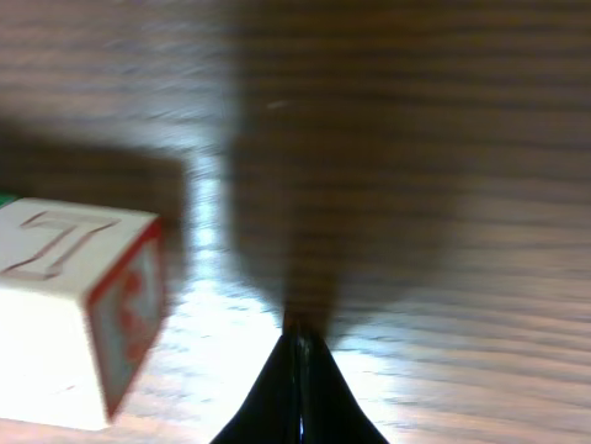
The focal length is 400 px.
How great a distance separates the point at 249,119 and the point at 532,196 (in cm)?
5.4

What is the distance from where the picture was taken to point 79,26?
0.221 ft

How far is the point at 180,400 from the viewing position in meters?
0.108

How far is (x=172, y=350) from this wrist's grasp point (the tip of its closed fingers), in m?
0.031

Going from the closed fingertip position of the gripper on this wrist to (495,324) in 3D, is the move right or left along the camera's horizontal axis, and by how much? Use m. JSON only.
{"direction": "right", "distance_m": 0.044}

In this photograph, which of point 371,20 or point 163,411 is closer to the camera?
point 371,20

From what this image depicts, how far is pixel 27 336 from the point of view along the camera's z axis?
0.065m

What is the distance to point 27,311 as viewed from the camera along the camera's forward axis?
0.063 metres

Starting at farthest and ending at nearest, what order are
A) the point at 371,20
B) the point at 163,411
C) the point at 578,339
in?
the point at 163,411, the point at 578,339, the point at 371,20

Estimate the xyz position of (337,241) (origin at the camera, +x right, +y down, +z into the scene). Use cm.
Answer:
(0.9, 0.4, 8.1)

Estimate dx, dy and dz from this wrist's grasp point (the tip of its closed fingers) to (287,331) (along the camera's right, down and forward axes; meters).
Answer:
(-0.002, -0.009, -0.002)

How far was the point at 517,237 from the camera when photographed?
7.7cm

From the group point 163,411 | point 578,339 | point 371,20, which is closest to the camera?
point 371,20

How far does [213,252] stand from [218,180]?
0.054 feet

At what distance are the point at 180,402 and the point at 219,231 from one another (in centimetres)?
5.6

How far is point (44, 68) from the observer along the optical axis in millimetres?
71

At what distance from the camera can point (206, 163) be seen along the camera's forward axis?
0.251 ft

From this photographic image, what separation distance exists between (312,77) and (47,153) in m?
0.054

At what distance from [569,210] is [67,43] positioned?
0.095 m

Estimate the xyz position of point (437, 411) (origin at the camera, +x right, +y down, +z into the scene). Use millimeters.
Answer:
(36, 48, 101)

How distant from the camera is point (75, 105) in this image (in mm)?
74

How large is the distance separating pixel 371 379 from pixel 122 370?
0.057 meters

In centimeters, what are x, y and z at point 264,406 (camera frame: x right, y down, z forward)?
(-0.5, 2.9, 6.4)

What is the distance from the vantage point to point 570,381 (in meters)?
0.092

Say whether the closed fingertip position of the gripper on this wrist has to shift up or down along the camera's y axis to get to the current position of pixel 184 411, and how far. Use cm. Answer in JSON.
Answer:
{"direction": "down", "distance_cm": 1.8}

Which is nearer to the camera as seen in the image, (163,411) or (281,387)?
(281,387)

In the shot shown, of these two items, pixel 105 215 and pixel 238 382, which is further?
pixel 238 382
